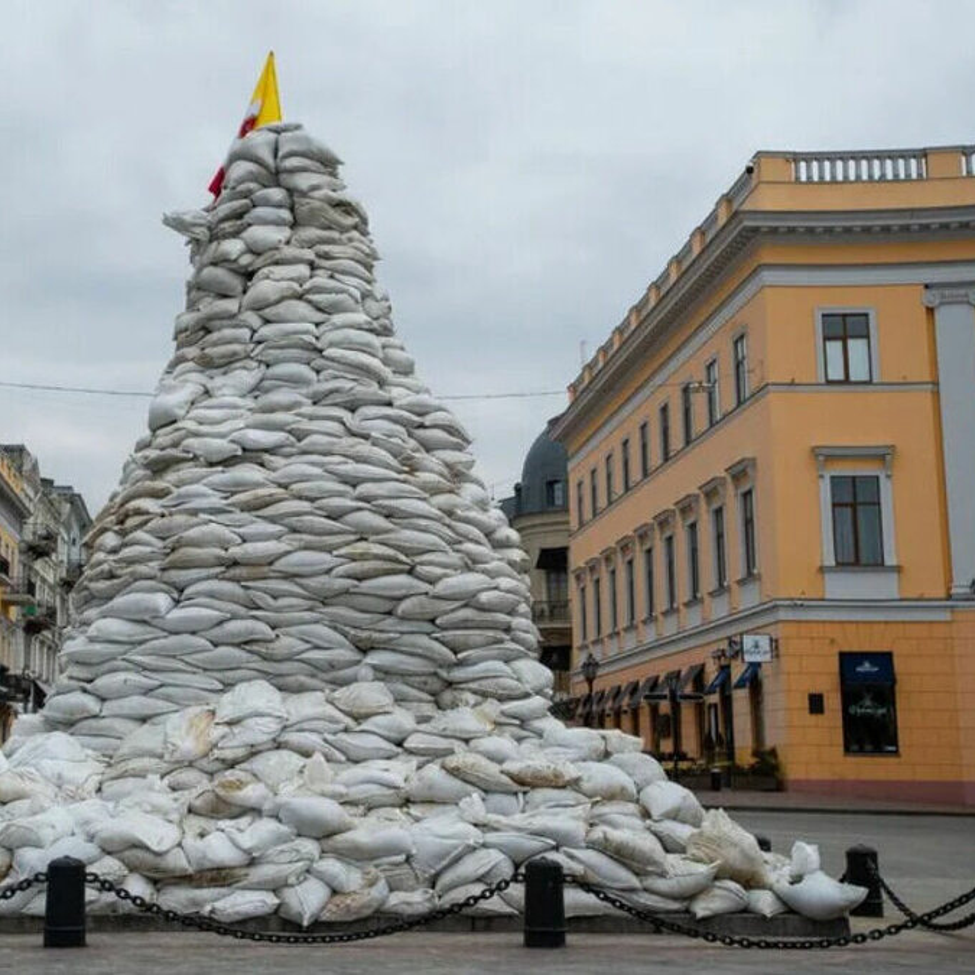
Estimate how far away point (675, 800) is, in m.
7.980
